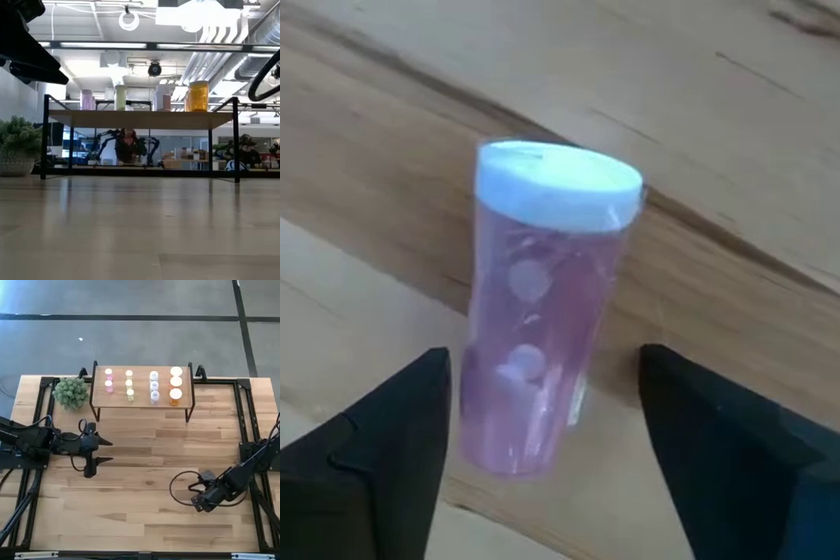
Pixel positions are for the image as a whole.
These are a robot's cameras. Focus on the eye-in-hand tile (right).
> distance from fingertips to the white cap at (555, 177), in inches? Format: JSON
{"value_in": 1.8}
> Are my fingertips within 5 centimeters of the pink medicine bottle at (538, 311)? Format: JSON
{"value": true}
